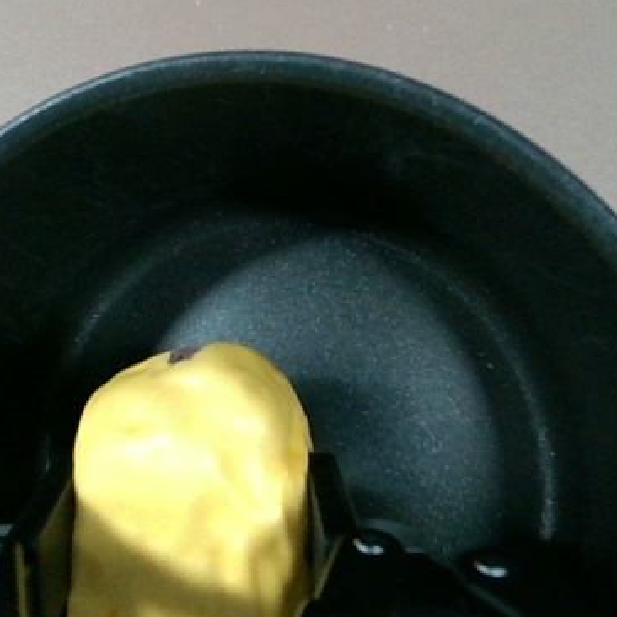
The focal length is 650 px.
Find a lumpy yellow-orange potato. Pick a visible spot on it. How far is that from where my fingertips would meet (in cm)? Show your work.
Where the fingertips would meet: at (195, 489), depth ≈ 16.4 cm
Lumpy yellow-orange potato: at (187, 503), depth ≈ 13.2 cm
Forward = object depth - fingertip depth = 13.2 - 16.4 = -3.2 cm
Right of the fingertips ≈ 0.1 cm
Down from the fingertips ≈ -0.9 cm
Straight-line distance = √(forward² + right² + down²) = √((-3.2)² + 0.1² + (-0.9)²) = 3.3 cm
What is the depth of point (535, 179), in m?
0.109
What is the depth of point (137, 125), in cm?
13.9
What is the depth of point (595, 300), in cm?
11.8
